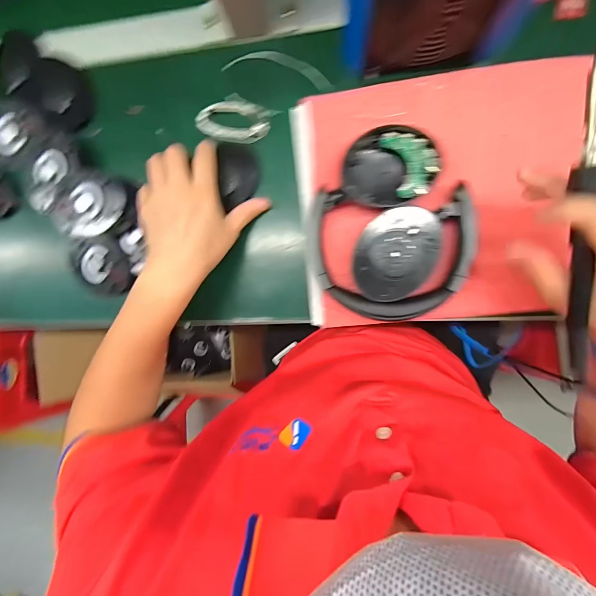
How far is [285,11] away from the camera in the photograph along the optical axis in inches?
12.28

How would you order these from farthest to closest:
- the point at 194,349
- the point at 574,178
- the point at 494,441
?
the point at 194,349
the point at 494,441
the point at 574,178

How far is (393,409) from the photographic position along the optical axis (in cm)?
28.4

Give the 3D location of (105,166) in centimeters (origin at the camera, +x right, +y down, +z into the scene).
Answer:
(-20.8, -14.2, 32.6)

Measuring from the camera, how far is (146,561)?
188 mm

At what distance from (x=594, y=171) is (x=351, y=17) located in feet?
0.729

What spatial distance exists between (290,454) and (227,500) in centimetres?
5.4

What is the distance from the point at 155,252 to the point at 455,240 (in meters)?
0.275

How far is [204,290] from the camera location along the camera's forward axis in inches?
13.58

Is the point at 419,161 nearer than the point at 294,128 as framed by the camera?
Yes

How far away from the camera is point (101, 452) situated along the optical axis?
0.265m

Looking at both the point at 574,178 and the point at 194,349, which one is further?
the point at 194,349

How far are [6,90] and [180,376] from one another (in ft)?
2.371

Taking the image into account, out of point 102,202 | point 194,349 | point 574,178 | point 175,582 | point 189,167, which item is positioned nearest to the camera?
point 175,582

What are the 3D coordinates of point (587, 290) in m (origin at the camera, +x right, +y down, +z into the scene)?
(0.205, -0.006, 0.224)

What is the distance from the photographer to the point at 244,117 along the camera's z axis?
31.9 cm

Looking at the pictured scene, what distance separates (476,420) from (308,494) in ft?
0.562

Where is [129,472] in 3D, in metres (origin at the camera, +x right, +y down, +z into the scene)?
(-0.137, 0.141, 0.250)

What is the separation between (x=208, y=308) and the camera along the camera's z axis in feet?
1.145

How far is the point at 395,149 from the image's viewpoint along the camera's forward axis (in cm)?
28.8

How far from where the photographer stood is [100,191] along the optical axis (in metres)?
0.326

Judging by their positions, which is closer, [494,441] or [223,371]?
[494,441]

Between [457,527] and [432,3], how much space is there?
0.354m
